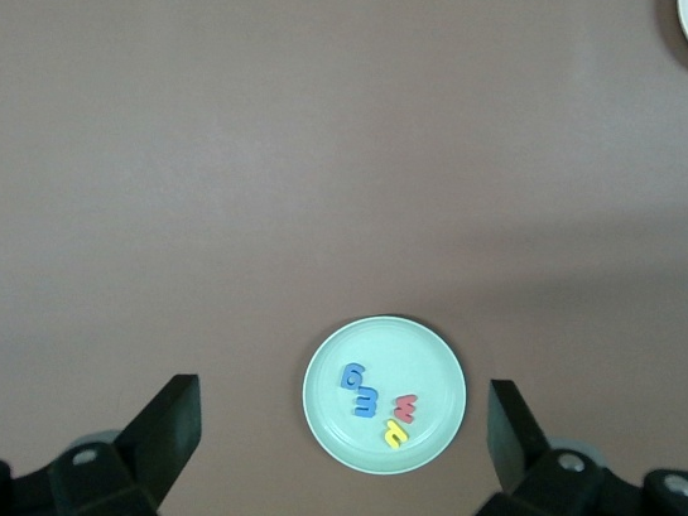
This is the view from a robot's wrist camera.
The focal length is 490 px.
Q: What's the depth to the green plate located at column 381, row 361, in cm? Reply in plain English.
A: Maybe 61.7 centimeters.
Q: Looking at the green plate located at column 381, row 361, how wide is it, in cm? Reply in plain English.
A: Best guess: 19.9 centimeters.
